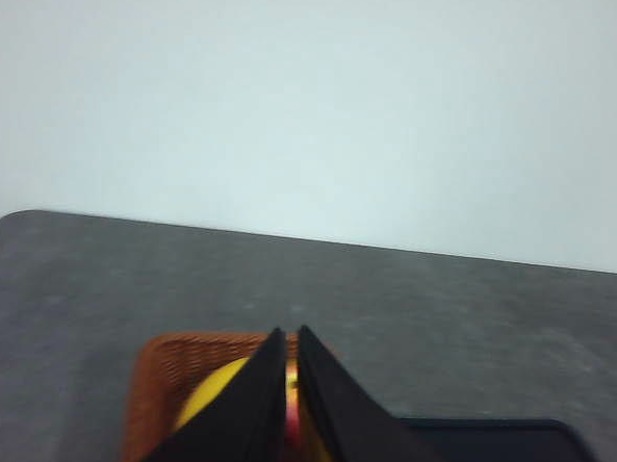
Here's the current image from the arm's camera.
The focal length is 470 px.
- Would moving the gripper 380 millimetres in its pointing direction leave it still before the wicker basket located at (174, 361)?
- nope
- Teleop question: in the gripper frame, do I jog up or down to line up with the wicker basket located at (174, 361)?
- down
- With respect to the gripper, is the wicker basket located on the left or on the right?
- left
